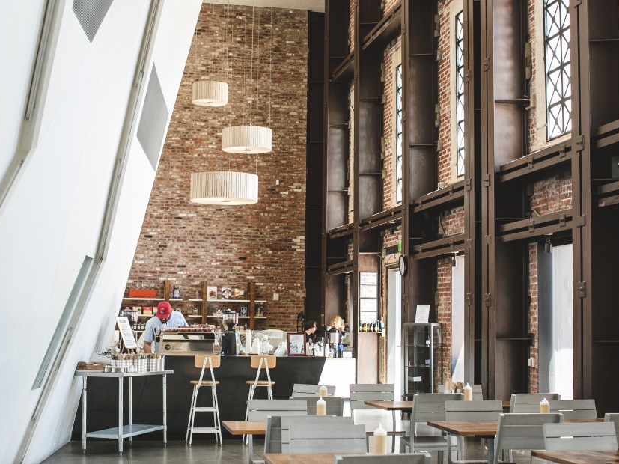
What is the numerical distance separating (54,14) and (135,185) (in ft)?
15.1

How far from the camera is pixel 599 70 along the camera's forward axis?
753cm

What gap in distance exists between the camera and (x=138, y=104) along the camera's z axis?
7.32m

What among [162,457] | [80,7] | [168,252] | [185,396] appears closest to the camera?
[80,7]

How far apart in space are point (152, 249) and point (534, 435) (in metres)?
13.2

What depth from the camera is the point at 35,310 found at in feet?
19.1

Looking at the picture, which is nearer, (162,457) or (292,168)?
(162,457)

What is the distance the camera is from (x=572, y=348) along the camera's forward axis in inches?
313

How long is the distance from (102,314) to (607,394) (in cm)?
544

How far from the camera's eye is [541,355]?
30.2ft

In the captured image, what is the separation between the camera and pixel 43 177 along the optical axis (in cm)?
498

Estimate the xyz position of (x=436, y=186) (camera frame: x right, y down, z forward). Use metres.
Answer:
(1.96, -0.70, 12.30)

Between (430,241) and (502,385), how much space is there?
330 centimetres

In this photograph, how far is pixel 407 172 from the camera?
12194mm

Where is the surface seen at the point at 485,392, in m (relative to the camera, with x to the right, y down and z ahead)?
(2.08, 1.90, 9.45)

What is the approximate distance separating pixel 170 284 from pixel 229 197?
478 cm

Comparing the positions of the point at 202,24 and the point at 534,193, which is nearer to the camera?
the point at 534,193

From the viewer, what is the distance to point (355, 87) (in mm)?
15050

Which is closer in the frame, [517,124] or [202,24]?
[517,124]

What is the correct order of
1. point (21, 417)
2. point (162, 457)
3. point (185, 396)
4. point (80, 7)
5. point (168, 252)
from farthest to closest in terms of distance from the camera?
point (168, 252) → point (185, 396) → point (162, 457) → point (21, 417) → point (80, 7)

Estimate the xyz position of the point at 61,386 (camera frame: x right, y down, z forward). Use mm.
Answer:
(-2435, 1515, 7769)

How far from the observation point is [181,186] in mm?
17685

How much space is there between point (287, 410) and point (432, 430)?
288cm
